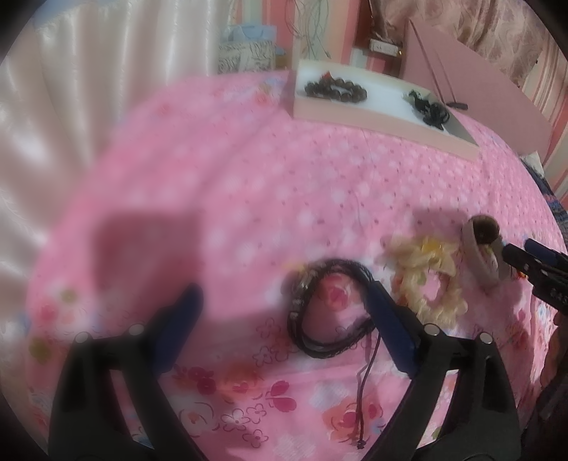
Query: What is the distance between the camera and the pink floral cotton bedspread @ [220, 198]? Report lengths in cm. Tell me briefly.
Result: 16.5 cm from the camera.
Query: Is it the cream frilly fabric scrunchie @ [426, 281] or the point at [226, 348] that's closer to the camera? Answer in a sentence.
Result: The point at [226, 348] is nearer the lens.
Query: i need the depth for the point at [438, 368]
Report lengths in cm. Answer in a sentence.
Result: It's 4.4 cm away.
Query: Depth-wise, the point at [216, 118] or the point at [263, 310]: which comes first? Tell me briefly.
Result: Looks like the point at [263, 310].
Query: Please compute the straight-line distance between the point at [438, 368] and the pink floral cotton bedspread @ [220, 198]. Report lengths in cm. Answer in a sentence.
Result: It's about 16.8 cm.
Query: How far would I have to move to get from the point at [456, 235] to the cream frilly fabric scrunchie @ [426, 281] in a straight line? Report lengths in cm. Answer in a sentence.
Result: The distance is about 7.8 cm.
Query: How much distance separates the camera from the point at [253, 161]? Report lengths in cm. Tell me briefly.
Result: 19.3 cm.
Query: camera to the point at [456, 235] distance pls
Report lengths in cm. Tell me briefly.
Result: 17.9 cm from the camera.
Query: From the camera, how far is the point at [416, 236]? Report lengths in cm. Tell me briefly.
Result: 17.8 cm or so.
